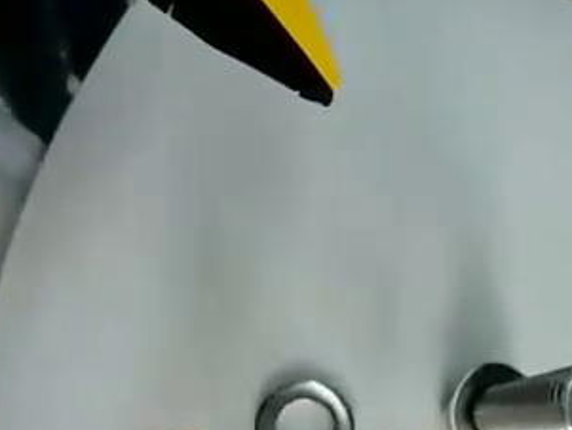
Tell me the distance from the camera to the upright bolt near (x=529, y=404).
8.8 cm.
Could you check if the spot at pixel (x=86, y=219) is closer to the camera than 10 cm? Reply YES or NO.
NO.
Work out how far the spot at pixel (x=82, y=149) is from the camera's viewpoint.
19.7 cm.
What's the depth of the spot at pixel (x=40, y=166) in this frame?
19.4 cm.
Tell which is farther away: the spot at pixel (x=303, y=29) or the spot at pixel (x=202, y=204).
The spot at pixel (x=202, y=204).
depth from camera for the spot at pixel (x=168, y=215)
17.4 cm.
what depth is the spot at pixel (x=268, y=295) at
15.5 cm.
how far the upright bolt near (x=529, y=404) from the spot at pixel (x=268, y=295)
10.2 cm.
